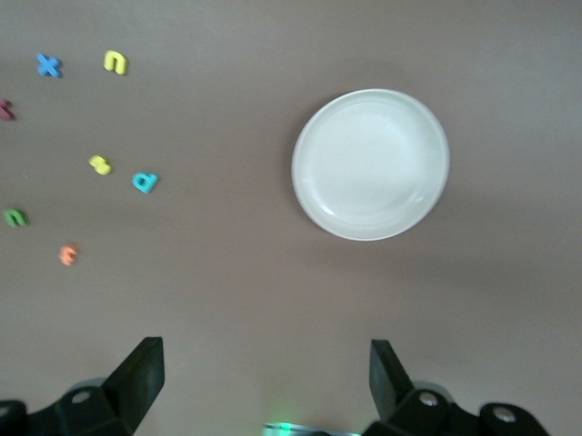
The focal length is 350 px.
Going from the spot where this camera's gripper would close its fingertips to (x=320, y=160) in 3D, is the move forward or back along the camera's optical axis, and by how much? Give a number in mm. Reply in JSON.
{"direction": "forward", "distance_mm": 306}

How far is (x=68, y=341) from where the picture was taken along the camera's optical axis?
595mm

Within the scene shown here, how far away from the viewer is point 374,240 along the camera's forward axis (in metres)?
0.49

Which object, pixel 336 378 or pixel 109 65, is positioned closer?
pixel 109 65

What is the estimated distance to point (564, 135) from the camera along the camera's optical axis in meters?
0.45

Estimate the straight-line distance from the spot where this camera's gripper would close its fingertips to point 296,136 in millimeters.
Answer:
349

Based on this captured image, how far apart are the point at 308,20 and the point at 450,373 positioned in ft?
1.90

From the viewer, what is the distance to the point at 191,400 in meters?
0.63

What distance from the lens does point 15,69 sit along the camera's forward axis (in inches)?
17.78

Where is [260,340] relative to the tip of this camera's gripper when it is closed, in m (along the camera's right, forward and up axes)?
(-0.043, 0.414, -0.139)

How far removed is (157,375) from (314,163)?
0.36 metres

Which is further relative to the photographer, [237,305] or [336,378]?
[336,378]

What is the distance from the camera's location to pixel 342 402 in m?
0.61

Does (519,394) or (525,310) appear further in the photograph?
(519,394)

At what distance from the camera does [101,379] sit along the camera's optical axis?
0.61 m

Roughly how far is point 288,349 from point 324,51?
1.478 feet

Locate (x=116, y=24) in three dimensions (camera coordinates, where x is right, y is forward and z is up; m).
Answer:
(-0.218, 0.430, 0.241)

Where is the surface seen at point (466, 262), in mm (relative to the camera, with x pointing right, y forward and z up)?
(255, 517, -63)

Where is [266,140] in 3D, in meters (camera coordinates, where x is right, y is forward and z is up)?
(-0.035, 0.471, 0.106)

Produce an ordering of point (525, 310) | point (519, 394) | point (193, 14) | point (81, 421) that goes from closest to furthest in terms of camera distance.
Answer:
1. point (81, 421)
2. point (193, 14)
3. point (525, 310)
4. point (519, 394)

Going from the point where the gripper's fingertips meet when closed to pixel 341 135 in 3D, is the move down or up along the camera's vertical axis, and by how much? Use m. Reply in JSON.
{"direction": "up", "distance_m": 0.169}

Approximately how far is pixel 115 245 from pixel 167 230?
0.289 ft

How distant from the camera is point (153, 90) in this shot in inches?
17.89

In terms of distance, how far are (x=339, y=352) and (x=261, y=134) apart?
37.0 centimetres

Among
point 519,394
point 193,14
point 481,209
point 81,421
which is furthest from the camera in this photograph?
point 519,394

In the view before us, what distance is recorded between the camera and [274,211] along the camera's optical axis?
1.654 ft

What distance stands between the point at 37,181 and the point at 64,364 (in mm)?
331
